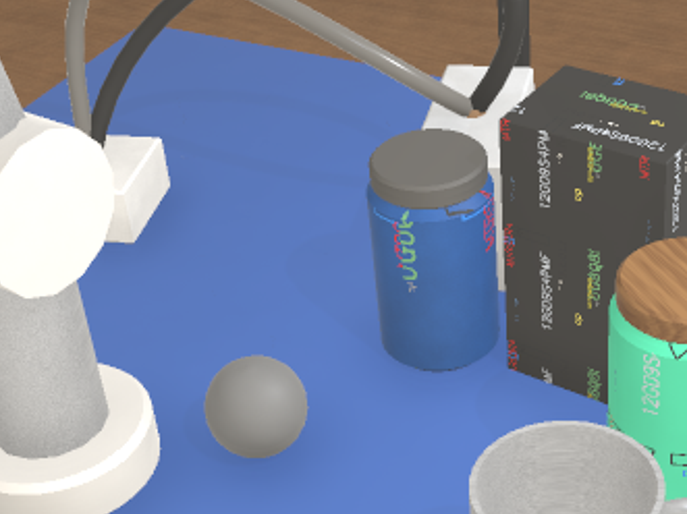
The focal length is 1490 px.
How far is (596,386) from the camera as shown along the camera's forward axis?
83.3 centimetres

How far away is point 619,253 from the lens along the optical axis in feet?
2.536

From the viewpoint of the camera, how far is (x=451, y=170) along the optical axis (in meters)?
0.812

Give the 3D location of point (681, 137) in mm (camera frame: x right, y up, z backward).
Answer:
(170, 60, -744)

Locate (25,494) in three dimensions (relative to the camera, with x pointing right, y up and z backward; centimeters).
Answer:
(-16.5, -12.4, -77.6)

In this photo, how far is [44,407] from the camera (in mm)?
773

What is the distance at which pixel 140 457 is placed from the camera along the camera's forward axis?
803mm

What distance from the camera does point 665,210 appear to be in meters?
0.741

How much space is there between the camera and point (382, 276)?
2.789 feet

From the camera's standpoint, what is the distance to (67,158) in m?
0.709
